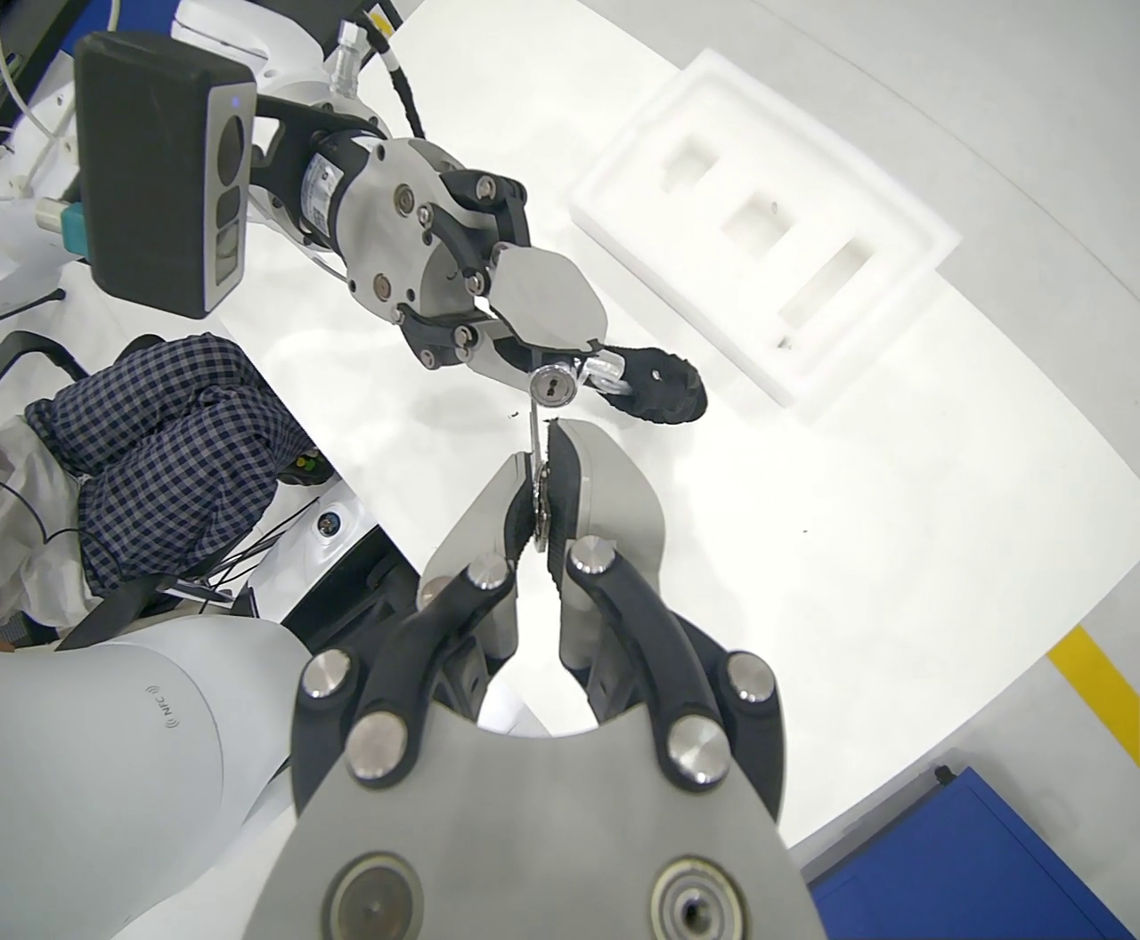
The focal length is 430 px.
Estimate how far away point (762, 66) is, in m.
0.98
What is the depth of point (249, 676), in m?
0.41
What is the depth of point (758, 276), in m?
0.39
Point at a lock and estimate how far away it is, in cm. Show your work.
Pixel: (552, 383)
Endpoints: (530, 385), (577, 385)
Size in the image = 577 - 530 = 47 px
Actual size ≈ 1.8 cm
Distance from the camera = focal length · actual size / size in the image = 430 · 1.8 / 47 = 16.5 cm
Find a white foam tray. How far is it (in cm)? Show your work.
Pixel: (745, 214)
Endpoints: (639, 116), (891, 338)
Size in the image = √((891 - 639)² + (338 - 116)²) = 336 px
Actual size ≈ 33.0 cm
Distance from the camera = focal length · actual size / size in the image = 430 · 33.0 / 336 = 42.2 cm
